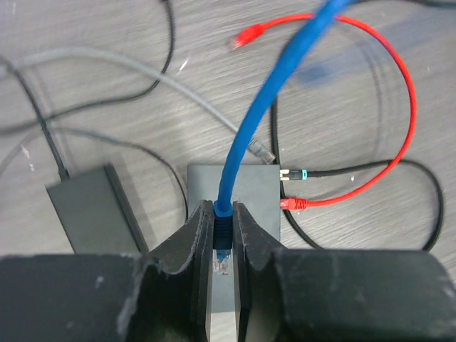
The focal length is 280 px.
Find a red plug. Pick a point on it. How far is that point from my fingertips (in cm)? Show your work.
Where the fingertips would meet: at (222, 206), depth ≈ 14.9 cm
Red plug: at (252, 32), depth ≈ 30.6 cm
Ahead = object depth − fingertip depth = 30.6 − 14.9 = 15.7 cm
Right of the fingertips ≈ 3.0 cm
Down from the fingertips ≈ -17.2 cm
Total distance = √(ahead² + right² + down²) = √(15.7² + 3.0² + (-17.2)²) = 23.5 cm
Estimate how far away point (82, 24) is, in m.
0.288
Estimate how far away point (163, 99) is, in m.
0.304
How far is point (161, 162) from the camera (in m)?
0.305
